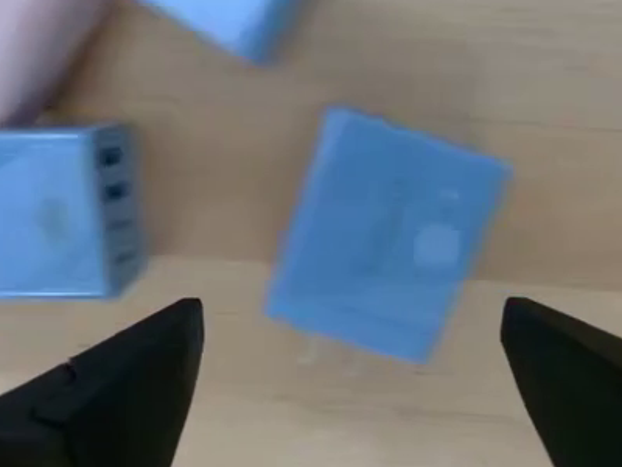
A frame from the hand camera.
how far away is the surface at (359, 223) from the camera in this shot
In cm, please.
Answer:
11.9 centimetres
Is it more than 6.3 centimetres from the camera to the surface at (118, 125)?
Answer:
yep
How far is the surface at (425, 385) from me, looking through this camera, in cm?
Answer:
15.7 centimetres
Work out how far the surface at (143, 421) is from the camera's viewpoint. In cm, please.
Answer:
7.7 centimetres
